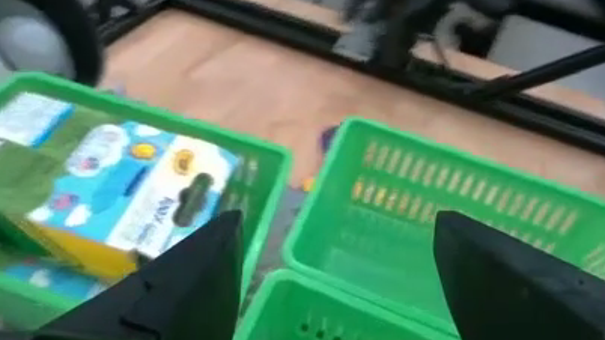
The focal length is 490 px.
Question: Tell me the distance between the camera and the spot at x=507, y=178.
Answer: Approx. 10.3 inches

Question: In this image, is the spot at x=139, y=122 over 22 inches away from the camera? Yes or no?
Answer: No

Question: Which is the closer of the two, the spot at x=221, y=236 or the spot at x=21, y=146?
Answer: The spot at x=221, y=236

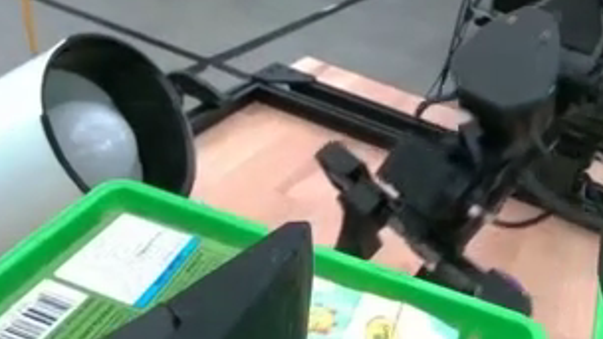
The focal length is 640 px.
Question: Tell me the distance between the camera and the spot at x=473, y=94.
Answer: Approx. 14.1 inches

Question: In this image, is the spot at x=239, y=234 over 10 inches away from the camera? Yes or no?
Answer: No

Question: Which is the closer of the two, the spot at x=360, y=203 or the spot at x=131, y=290?
Answer: The spot at x=131, y=290

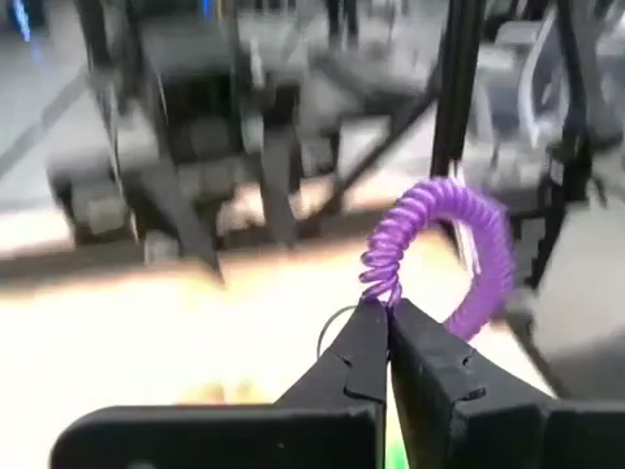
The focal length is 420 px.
Question: Tell me the distance between the camera and the spot at x=100, y=322.
Answer: Approx. 21.2 inches

Question: In this image, is the spot at x=246, y=142 over 7 inches away from the camera? Yes or no?
Answer: Yes

Question: Which is the closer of the two, the spot at x=602, y=314 or the spot at x=54, y=220?
Answer: The spot at x=54, y=220

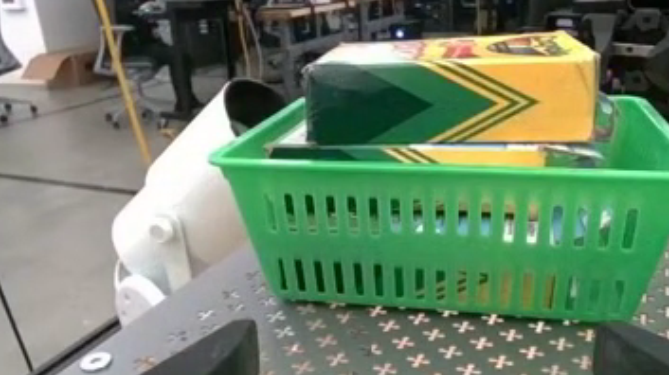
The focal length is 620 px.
Question: Tell me the distance between the camera and the spot at x=649, y=156.
Answer: Approx. 8.3 inches

Question: In this image, is the spot at x=575, y=122 over 10 inches away from the camera? Yes or no?
Answer: No

Question: Which is the closer of the two, the spot at x=40, y=267 or the spot at x=8, y=201?
Answer: The spot at x=40, y=267

